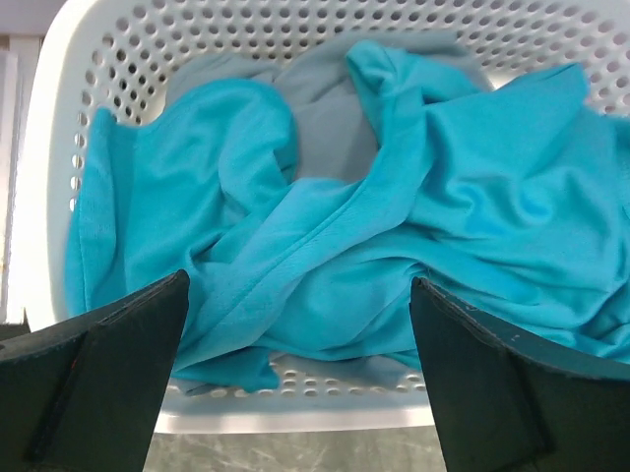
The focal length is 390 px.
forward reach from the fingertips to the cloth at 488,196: 7 centimetres
